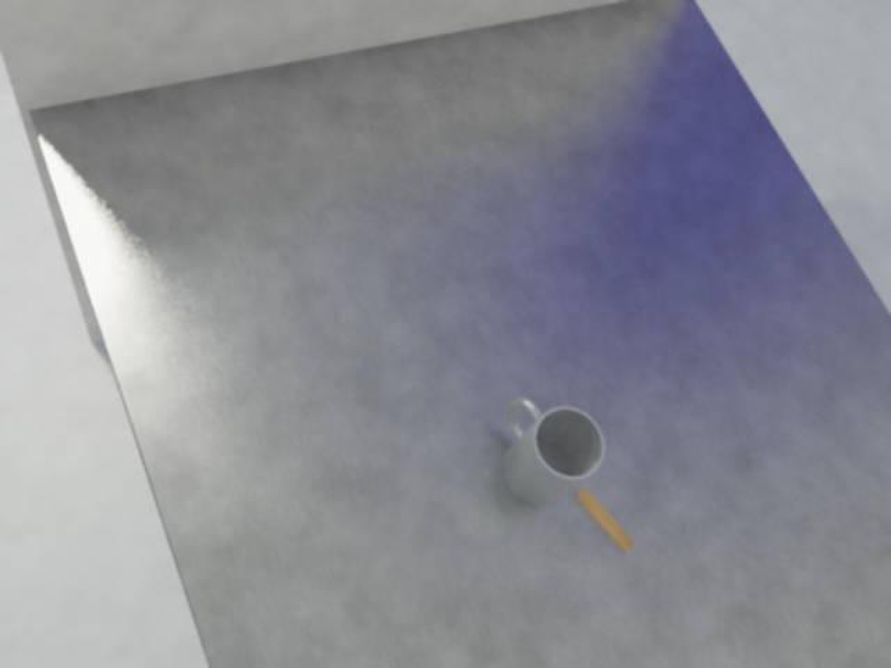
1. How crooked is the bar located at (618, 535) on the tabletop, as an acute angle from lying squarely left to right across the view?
47°
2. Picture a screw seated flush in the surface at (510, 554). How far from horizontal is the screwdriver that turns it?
90°
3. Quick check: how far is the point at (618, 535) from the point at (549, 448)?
0.126 m
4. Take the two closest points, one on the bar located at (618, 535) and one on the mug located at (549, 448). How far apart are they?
0.014 m
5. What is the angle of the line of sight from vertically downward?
27°
